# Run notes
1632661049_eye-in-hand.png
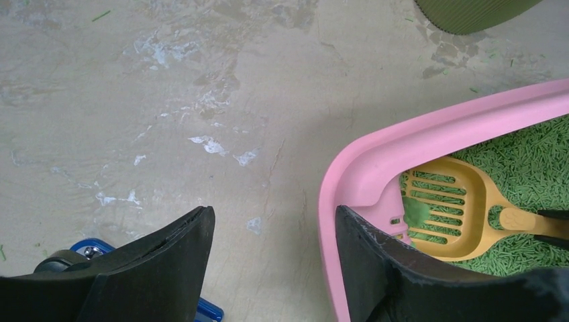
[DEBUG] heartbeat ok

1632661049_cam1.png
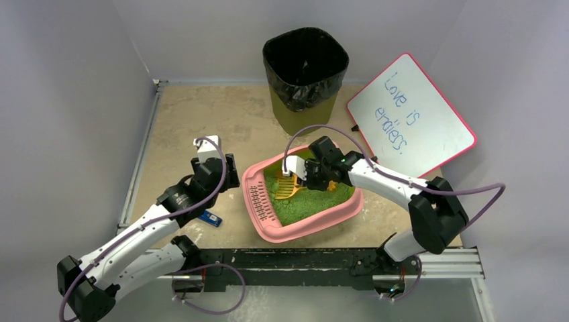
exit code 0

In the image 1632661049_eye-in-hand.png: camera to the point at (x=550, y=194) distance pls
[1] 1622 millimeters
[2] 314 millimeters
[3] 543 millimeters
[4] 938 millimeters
2

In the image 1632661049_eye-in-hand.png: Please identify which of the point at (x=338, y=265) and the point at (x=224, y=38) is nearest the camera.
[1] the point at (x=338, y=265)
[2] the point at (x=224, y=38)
1

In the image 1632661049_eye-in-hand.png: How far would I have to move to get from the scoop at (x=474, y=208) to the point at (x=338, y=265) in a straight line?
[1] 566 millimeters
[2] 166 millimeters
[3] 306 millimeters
2

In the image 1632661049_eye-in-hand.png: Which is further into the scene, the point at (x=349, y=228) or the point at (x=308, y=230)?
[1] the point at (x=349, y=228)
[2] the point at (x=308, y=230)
2

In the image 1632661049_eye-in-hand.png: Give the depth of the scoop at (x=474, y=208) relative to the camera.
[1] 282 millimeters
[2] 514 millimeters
1

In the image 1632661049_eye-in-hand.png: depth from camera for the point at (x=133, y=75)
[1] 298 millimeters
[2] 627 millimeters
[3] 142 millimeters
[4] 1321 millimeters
1

